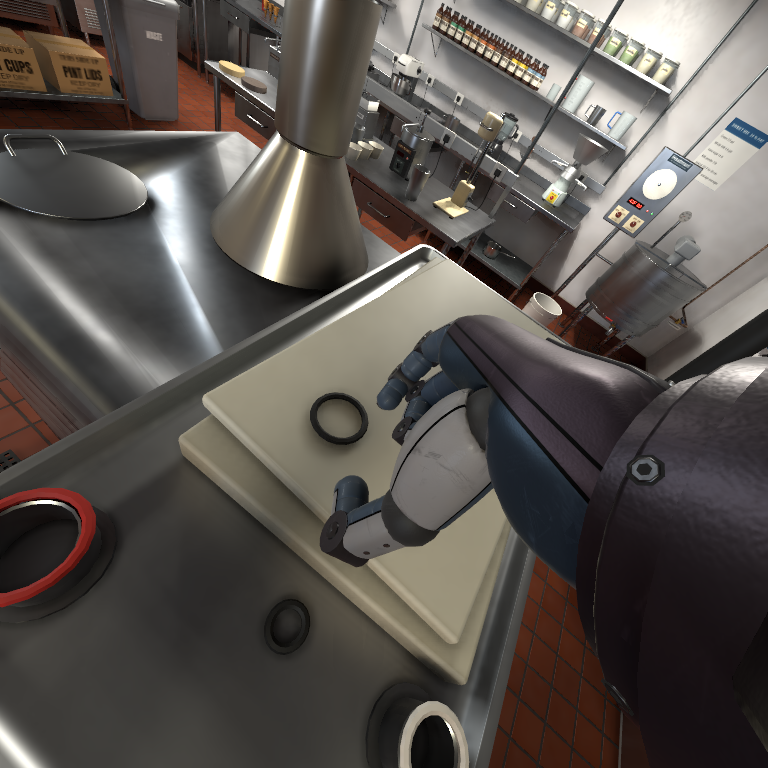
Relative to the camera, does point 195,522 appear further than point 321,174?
No

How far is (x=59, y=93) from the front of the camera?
2.423 meters

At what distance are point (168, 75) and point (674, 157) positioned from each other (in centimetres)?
432.3

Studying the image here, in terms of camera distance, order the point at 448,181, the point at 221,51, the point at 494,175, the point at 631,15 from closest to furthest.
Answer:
the point at 494,175 < the point at 631,15 < the point at 448,181 < the point at 221,51

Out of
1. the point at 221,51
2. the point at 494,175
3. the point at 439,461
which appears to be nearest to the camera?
the point at 439,461

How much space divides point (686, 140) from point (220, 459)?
4160 millimetres

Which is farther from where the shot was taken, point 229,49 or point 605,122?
point 229,49

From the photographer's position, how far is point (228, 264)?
0.482 metres

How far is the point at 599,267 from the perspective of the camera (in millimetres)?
3453

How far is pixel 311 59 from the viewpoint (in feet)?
1.184

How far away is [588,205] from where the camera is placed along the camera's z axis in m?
3.241

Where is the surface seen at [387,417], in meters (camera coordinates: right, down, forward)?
(0.003, 0.031, 0.294)

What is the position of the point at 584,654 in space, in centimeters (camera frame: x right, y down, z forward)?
(98.7, 133.2, 158.5)

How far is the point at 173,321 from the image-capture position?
389 millimetres

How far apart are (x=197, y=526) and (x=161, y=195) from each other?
0.549 metres

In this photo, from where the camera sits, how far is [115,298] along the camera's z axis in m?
0.380

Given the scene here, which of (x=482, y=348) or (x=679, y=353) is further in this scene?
(x=679, y=353)

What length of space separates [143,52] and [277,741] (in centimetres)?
442.1

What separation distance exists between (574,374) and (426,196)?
2.258 meters

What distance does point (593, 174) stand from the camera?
3.103 metres

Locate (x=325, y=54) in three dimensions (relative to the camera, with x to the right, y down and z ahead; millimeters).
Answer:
(-65, -366, 357)

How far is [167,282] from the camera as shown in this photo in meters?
0.421

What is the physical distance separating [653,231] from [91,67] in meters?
4.960
